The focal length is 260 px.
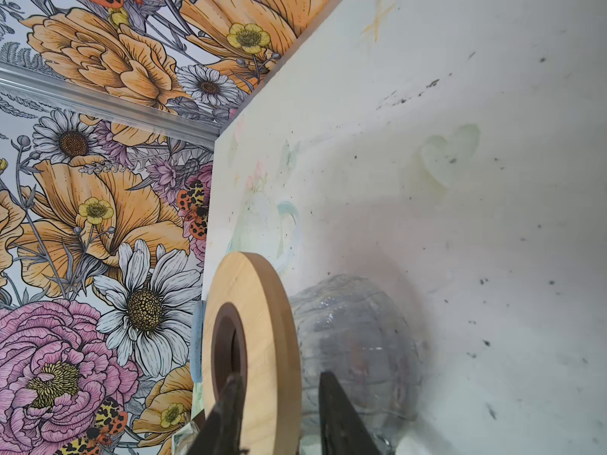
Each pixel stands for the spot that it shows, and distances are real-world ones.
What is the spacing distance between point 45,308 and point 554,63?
81.2 centimetres

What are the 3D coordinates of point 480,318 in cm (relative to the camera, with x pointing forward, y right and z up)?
(14.1, 9.2, -4.5)

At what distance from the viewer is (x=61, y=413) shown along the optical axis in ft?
1.68

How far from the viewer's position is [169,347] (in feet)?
2.11

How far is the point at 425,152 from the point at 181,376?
771 millimetres

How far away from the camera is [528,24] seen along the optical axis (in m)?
0.14

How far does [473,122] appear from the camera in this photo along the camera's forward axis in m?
0.16

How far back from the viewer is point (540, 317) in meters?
0.12

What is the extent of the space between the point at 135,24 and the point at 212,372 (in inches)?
18.17

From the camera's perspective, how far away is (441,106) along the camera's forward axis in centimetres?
17.3

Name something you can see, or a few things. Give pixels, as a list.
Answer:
- glass server (354, 347)

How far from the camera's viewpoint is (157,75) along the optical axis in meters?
0.48

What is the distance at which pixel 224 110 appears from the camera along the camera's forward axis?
599 mm

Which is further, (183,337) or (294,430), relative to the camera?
(183,337)

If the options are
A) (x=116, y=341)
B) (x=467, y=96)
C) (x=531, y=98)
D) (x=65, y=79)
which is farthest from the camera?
(x=116, y=341)

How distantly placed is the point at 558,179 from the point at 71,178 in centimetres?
76.2

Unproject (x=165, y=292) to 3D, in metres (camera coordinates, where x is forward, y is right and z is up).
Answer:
(0.641, -0.369, -0.162)

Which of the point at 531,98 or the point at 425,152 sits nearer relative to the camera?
the point at 531,98
